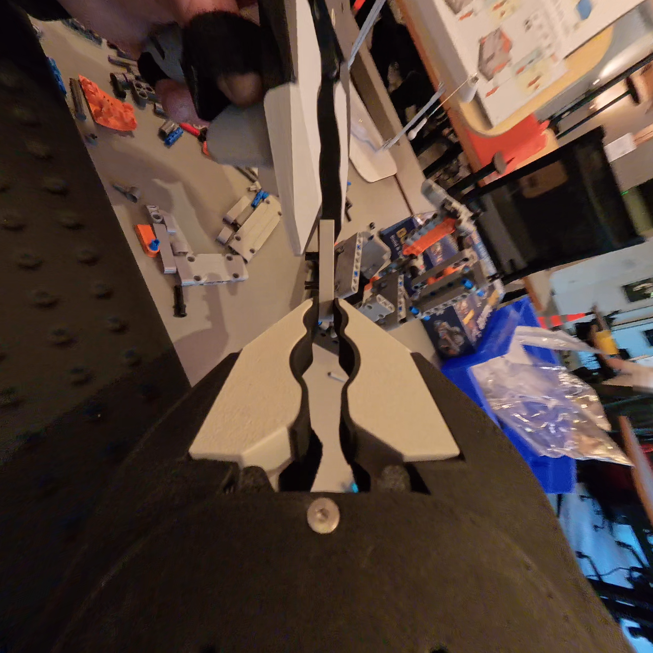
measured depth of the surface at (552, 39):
0.363 m
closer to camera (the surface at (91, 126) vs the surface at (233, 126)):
the surface at (233, 126)
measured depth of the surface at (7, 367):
0.125 m
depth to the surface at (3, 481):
0.114 m
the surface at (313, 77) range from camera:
0.121 m
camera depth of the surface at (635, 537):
1.521 m
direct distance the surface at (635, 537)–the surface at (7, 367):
2.598 m
